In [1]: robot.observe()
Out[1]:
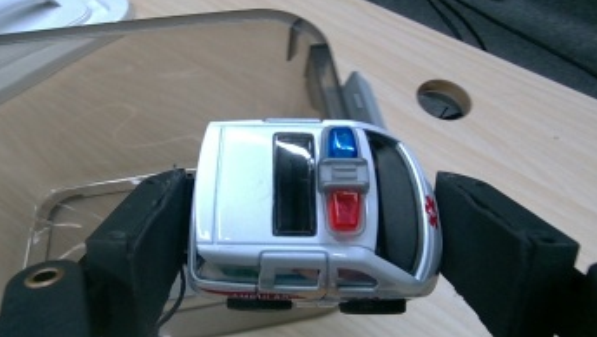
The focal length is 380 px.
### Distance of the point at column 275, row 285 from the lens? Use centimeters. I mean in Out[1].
7.8 cm, roughly.

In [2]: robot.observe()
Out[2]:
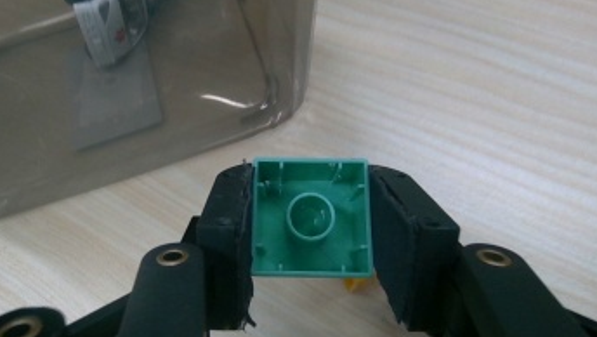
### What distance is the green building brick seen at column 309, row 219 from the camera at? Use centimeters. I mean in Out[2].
Its depth is about 9.8 cm.

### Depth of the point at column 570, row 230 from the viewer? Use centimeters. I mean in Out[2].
Close to 16.4 cm.

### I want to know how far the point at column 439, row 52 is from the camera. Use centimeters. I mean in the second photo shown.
Looks like 20.5 cm.

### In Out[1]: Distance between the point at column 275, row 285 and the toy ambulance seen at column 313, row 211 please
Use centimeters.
That's roughly 1.8 cm.

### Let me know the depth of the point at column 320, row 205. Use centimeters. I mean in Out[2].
I'd estimate 9.7 cm.

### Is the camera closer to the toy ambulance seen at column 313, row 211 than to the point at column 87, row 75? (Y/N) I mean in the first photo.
Y

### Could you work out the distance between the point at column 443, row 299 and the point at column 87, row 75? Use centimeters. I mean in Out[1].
About 27.3 cm, straight-line.

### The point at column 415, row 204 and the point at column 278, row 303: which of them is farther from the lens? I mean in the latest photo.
The point at column 278, row 303 is the farther one.

